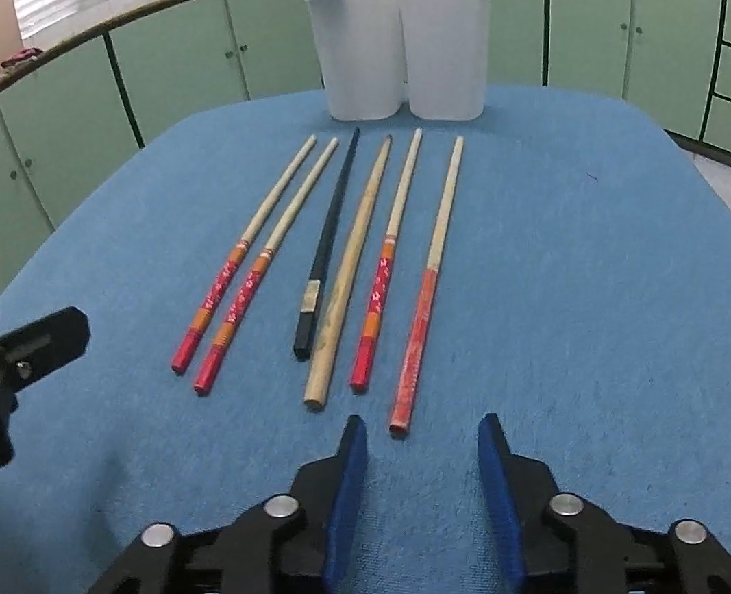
Please tell me the depth of the spot at pixel (x=391, y=520) as seen from the camera.
[A] 8 centimeters
[B] 5 centimeters
[C] 11 centimeters
[D] 3 centimeters
C
Are the camera and the spot at pixel (x=588, y=58) separated by more than 300 centimeters?
[A] Yes
[B] No
B
How far into the scene is the spot at pixel (x=468, y=66), counting from the camera?
[A] 15 centimeters
[B] 30 centimeters
B
